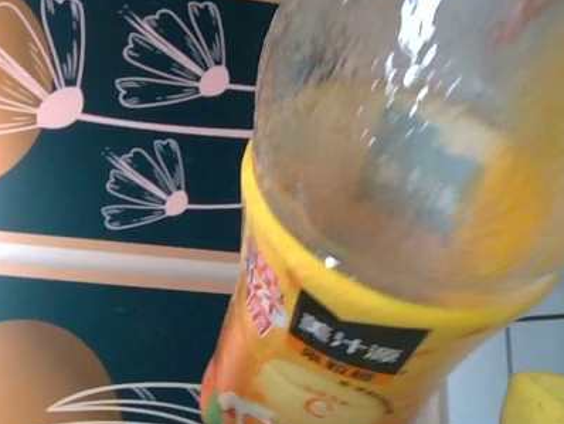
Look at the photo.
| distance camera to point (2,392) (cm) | 50.1 |
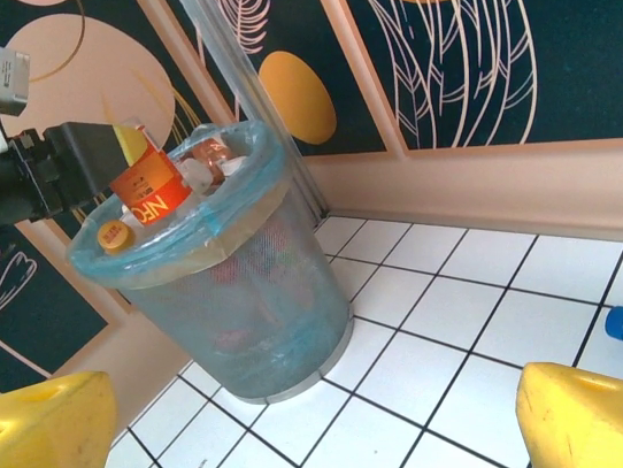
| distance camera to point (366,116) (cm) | 71.2 |
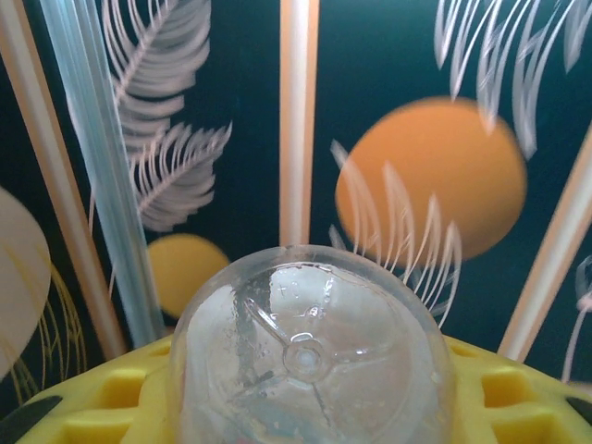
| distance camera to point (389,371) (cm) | 6.9 |
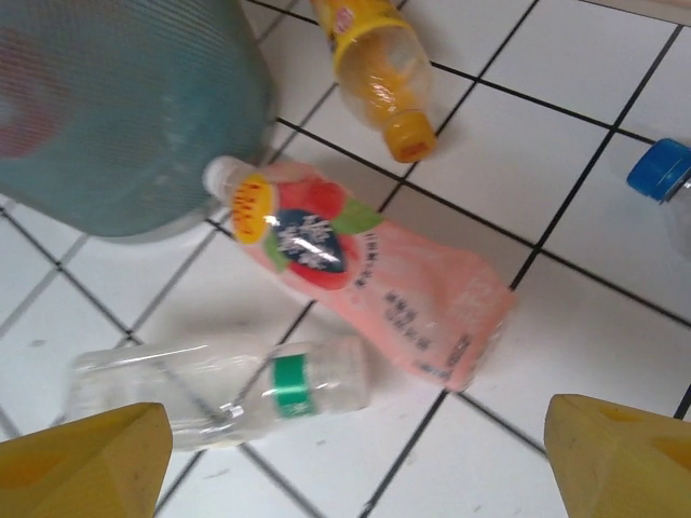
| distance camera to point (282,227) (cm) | 23.5 |
